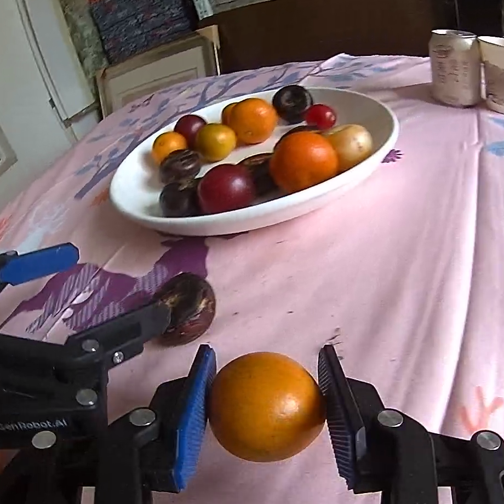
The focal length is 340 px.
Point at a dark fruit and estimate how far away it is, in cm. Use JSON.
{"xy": [227, 186], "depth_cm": 21.2}
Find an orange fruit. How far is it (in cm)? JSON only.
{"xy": [264, 401], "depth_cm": 9.3}
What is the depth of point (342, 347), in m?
0.16
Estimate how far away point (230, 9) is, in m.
1.01
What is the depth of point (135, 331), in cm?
13.7
